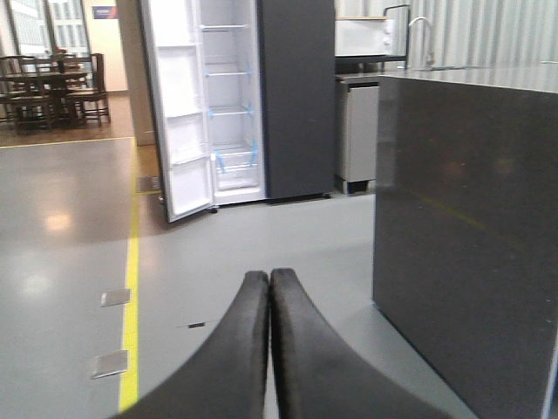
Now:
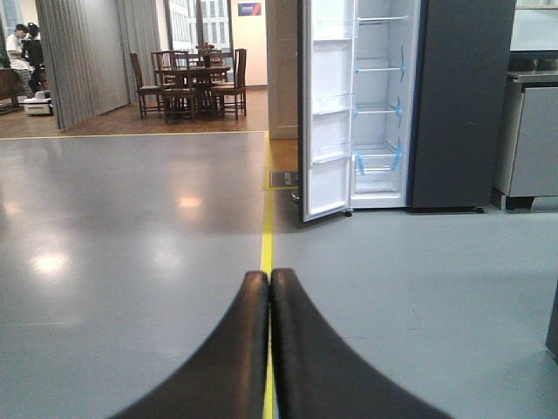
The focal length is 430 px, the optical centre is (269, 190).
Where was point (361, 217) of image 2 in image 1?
[227, 213]
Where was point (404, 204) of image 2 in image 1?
[264, 197]
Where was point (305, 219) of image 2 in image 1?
[171, 219]
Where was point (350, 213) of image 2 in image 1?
[216, 210]
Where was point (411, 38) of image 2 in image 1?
[252, 45]
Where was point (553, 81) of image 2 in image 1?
[371, 81]
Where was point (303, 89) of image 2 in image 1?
[154, 94]
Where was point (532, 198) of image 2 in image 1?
[366, 182]
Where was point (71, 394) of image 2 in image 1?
out of view
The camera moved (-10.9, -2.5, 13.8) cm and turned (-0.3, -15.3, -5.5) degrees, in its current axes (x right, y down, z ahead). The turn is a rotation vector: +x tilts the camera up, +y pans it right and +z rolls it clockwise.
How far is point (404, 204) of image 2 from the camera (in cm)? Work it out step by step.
Match in image 1: (264, 197)
Lens distortion: small
Without the rotation = (264, 197) rotated by (0.3, 15.3, 5.5) degrees = (381, 200)
Disparity in x = 381 - 404 = -23 px
Pixels from centre = 381 - 269 = 112 px
Depth = (focal length * move right - pixels from centre * move ahead) / disparity = (430 * (-10.9) - 112 * 13.8) / (-23) = (-4687 - 1545.6) / (-23) = -6232.6 / (-23) = 271.0 cm
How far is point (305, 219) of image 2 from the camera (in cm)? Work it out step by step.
Match in image 1: (171, 219)
Lens distortion: small
Without the rotation = (171, 219) rotated by (0.3, 15.3, 5.5) degrees = (285, 212)
Disparity in x = 285 - 305 = -20 px
Pixels from centre = 285 - 269 = 16 px
Depth = (focal length * move right - pixels from centre * move ahead) / disparity = (430 * (-10.9) - 16 * 13.8) / (-20) = (-4687 - 220.8) / (-20) = -4907.8 / (-20) = 245.4 cm
